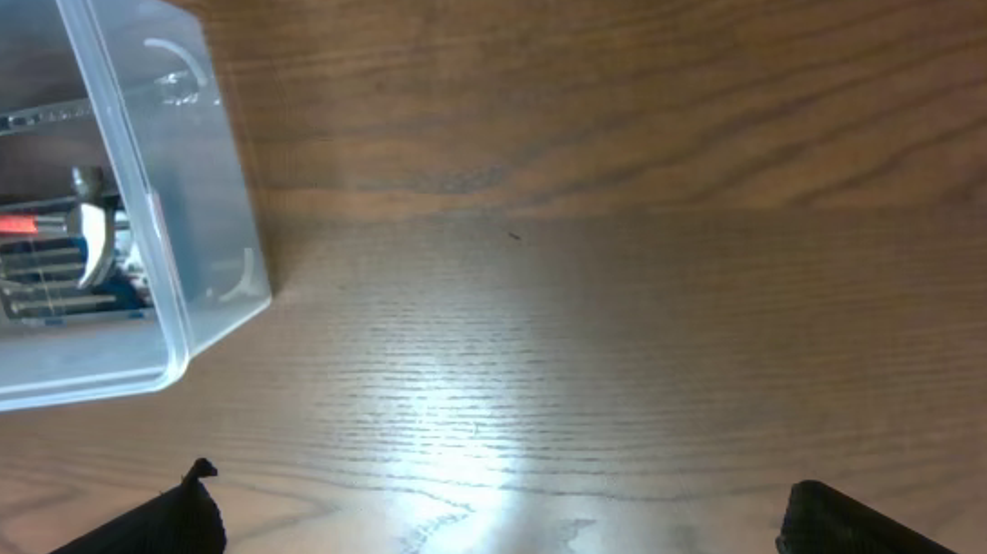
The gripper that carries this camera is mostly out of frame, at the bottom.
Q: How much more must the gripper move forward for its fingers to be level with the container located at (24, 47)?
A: 28.5 cm
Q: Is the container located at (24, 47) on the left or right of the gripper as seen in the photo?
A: left
